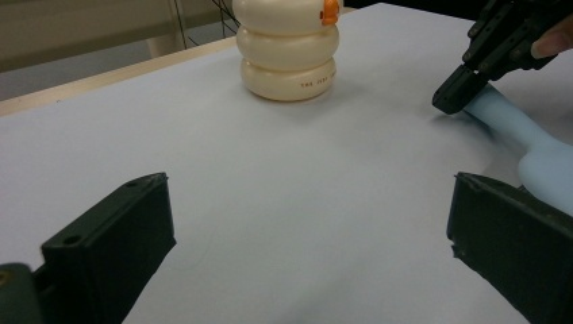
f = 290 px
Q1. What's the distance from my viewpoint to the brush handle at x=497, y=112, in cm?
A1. 24 cm

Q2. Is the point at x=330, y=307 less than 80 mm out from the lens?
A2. Nope

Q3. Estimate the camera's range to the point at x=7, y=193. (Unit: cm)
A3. 21 cm

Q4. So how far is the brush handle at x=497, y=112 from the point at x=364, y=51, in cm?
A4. 22 cm

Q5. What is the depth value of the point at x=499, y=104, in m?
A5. 0.24 m

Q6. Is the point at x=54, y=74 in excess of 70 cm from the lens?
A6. Yep

